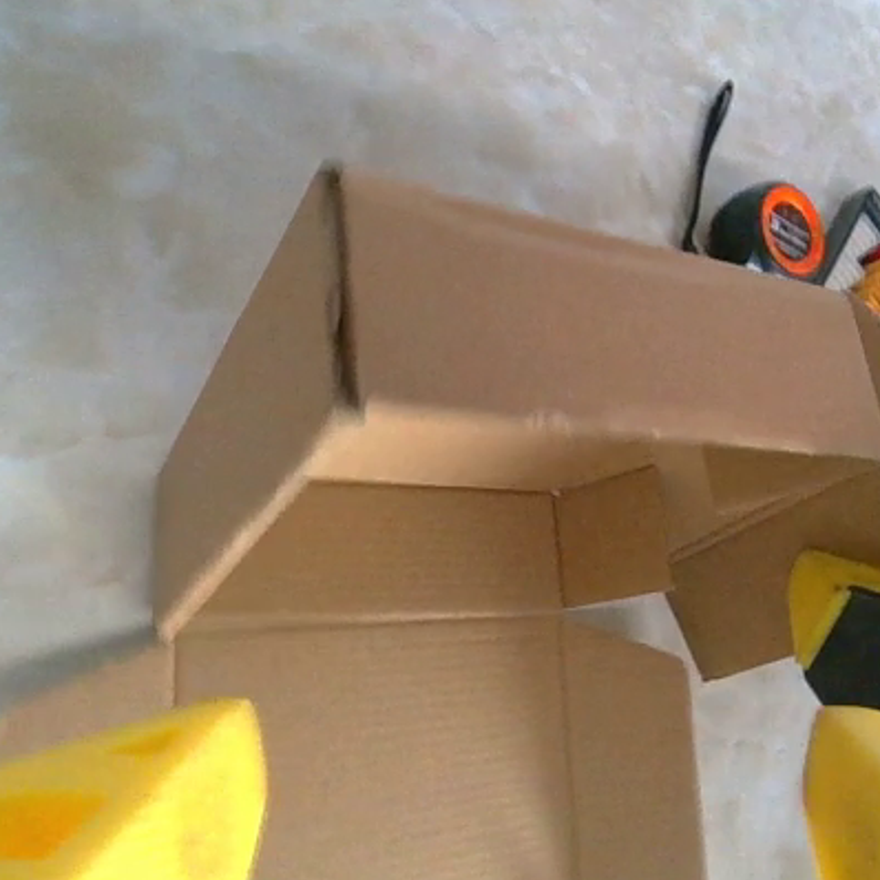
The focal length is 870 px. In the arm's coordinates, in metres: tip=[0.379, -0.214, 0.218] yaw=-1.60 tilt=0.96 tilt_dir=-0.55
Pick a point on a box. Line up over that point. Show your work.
Box: pixel (529, 489)
Going straight down, the gripper lands at: (130, 732)
Offset right in the picture: about 0.131 m
Offset up in the picture: about 0.091 m
Picture right, in the arm's axes = (cos(yaw), sin(yaw)) = (cos(-1.60), sin(-1.60)) = (-0.029, -1.000)
Picture up, in the arm's axes = (-sin(yaw), cos(yaw)) = (1.000, -0.029)
Move = offset right * picture right + offset up * picture up = 0.131 * (-0.029, -1.000) + 0.091 * (1.000, -0.029) = (0.087, -0.134) m
New position = tip + move = (0.379, -0.214) + (0.087, -0.134) = (0.466, -0.348) m
Distance to move = sqrt(0.087^2 + (-0.134)^2) = 0.160 m
Lined up already (within 0.02 m)? 0.160 >= 0.02, so no
